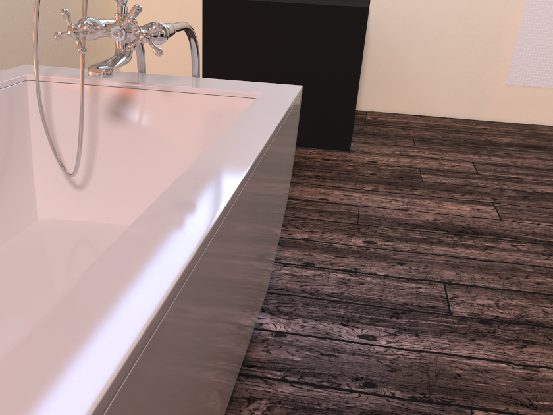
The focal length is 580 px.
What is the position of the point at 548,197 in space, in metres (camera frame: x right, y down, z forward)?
(1.29, -0.04, 2.81)

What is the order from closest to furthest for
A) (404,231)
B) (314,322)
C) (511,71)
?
(314,322) < (404,231) < (511,71)

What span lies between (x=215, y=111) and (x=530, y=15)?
10.6 ft

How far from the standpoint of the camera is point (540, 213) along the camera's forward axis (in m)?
2.61

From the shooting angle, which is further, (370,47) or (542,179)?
(370,47)

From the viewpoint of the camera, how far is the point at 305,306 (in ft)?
5.87

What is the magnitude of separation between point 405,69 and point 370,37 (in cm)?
34

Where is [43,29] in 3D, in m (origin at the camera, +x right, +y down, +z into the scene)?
(-1.35, -1.03, 3.40)

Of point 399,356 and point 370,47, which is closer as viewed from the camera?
point 399,356

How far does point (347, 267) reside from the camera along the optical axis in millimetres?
2042

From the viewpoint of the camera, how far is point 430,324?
1737 mm

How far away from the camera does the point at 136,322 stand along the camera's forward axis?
509 mm

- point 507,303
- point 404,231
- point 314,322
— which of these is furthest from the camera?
point 404,231

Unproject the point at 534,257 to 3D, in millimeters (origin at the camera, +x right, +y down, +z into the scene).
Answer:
(962, 189, 2190)

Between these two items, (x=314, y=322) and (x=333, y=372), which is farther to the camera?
(x=314, y=322)

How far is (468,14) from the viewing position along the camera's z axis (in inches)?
158

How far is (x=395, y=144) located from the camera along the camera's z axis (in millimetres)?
3544

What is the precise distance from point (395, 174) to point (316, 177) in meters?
0.42

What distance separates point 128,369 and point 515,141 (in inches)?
146

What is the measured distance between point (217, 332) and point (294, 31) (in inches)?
101

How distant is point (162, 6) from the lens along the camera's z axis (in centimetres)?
430

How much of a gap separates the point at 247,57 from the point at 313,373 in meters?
2.15

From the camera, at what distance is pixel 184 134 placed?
1516mm
